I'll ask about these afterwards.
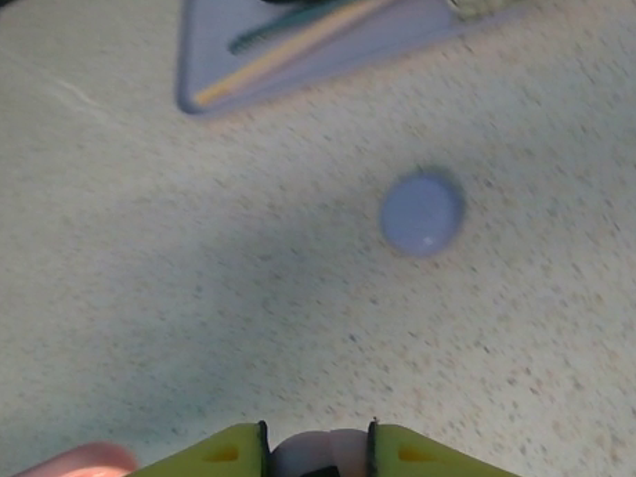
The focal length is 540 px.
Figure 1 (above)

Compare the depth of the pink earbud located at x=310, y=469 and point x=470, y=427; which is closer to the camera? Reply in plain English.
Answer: Comparing the pink earbud located at x=310, y=469 and point x=470, y=427, the smaller distance from the camera belongs to the pink earbud located at x=310, y=469.
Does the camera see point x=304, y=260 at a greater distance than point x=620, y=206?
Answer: Yep
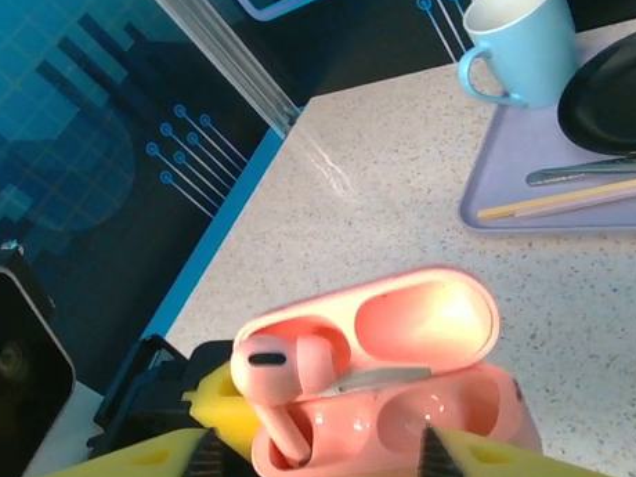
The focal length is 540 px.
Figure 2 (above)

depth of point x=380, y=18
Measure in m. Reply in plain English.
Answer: Looking through the camera, point x=380, y=18 is about 0.671 m away.
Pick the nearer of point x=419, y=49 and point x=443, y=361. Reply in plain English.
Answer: Comparing point x=419, y=49 and point x=443, y=361, the smaller distance from the camera belongs to point x=443, y=361.
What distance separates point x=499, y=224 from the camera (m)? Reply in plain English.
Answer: From the lens, point x=499, y=224 is about 0.465 m away.
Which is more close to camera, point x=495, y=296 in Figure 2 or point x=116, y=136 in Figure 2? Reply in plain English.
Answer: Comparing how far point x=495, y=296 in Figure 2 and point x=116, y=136 in Figure 2 are from the camera, the nearer is point x=495, y=296 in Figure 2.
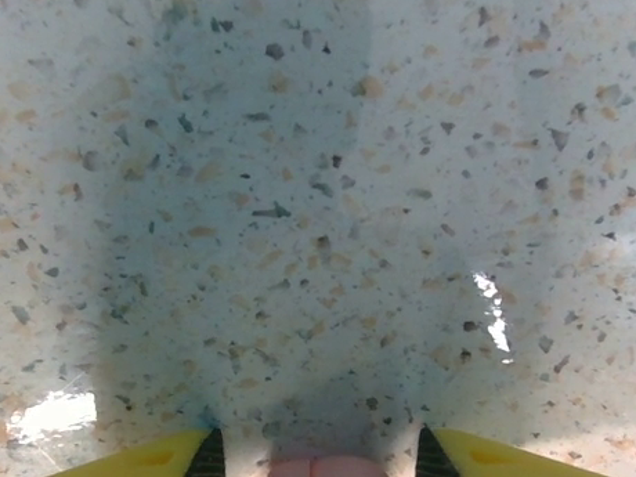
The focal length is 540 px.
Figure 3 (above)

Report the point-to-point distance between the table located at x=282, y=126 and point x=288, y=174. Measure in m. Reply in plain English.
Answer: A straight line from the table located at x=282, y=126 to point x=288, y=174 would be 0.007 m long.
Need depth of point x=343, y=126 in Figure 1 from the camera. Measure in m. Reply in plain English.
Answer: The estimated depth of point x=343, y=126 in Figure 1 from the camera is 0.385 m.
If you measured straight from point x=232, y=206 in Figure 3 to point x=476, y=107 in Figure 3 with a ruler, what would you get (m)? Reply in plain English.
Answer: The straight-line distance between point x=232, y=206 in Figure 3 and point x=476, y=107 in Figure 3 is 0.038 m.
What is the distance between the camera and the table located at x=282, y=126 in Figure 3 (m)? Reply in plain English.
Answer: The camera sees the table located at x=282, y=126 in Figure 3 at a depth of 0.078 m.
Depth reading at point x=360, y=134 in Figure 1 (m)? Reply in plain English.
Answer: Measured from the camera, point x=360, y=134 in Figure 1 is 0.375 m away.
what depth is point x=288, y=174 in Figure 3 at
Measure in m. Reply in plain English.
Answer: The estimated depth of point x=288, y=174 in Figure 3 from the camera is 0.080 m.
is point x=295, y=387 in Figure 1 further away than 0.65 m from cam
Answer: Nope
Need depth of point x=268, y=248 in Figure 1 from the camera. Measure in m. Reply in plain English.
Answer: The z-distance from the camera to point x=268, y=248 in Figure 1 is 0.388 m.
